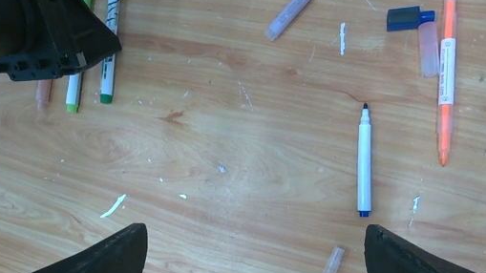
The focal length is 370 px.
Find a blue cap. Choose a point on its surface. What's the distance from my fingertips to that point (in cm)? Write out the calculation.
Where the fingertips would meet: pixel (241, 232), depth: about 14.9 cm
Blue cap: pixel (408, 18), depth: about 27.4 cm
Forward = object depth - fingertip depth = 27.4 - 14.9 = 12.5 cm
Right of the fingertips: about 11.8 cm
Down from the fingertips: about -14.3 cm
Straight-line distance = sqrt(forward^2 + right^2 + down^2) = sqrt(12.5^2 + 11.8^2 + (-14.3)^2) = 22.4 cm
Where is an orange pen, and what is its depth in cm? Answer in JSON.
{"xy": [448, 43], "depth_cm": 27.0}
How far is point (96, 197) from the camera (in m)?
0.35
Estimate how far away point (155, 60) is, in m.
0.34
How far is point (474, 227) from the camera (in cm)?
27.1
